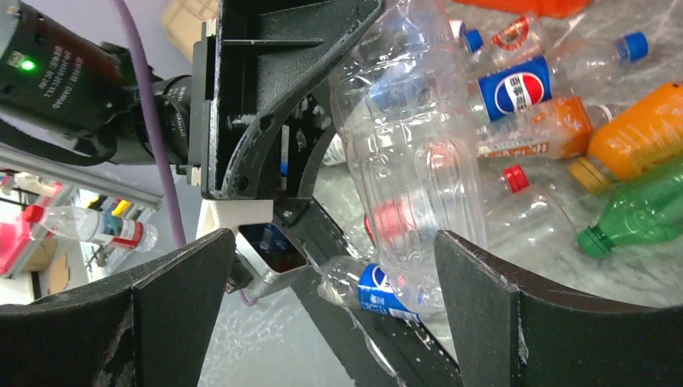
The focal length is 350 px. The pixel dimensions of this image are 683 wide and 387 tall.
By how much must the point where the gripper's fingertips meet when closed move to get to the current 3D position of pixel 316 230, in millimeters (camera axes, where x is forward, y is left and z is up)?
(405, 43, -43)

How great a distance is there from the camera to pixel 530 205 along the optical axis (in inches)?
13.84

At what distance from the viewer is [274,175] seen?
0.716ft

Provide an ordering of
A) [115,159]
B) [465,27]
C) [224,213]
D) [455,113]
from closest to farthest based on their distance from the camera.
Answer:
1. [455,113]
2. [224,213]
3. [115,159]
4. [465,27]

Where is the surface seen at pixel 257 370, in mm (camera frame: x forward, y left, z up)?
(528, 138, -271)

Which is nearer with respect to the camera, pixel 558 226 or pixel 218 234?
pixel 218 234

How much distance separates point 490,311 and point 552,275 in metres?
0.34

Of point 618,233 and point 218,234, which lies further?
point 618,233

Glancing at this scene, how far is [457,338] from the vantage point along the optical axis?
0.391 ft

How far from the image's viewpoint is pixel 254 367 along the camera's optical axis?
0.53 meters

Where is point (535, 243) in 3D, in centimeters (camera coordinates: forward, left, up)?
(35.7, -19.2, -5.3)

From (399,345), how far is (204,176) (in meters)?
0.35

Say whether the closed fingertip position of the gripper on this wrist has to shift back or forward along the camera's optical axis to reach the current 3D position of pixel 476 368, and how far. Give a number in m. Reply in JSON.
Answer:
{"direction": "back", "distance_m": 0.048}

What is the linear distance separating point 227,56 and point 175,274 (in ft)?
0.38

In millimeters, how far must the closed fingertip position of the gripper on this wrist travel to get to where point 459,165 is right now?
67

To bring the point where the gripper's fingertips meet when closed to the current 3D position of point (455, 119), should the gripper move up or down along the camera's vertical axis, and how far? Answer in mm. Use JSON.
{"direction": "up", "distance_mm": 52}

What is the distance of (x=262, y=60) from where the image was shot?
177mm

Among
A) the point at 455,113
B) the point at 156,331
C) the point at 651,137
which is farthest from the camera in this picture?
the point at 651,137

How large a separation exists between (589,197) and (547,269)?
0.09 metres

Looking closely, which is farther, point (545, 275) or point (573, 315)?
point (545, 275)

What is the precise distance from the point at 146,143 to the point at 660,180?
422 millimetres

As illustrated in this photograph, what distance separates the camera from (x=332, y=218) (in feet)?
1.81

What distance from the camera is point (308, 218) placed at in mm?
573

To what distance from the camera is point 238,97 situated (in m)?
0.18

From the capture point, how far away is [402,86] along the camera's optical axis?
16.1 cm

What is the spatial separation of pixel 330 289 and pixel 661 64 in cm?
46.3

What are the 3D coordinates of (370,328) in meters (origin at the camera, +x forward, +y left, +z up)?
(0.457, -0.029, -0.179)
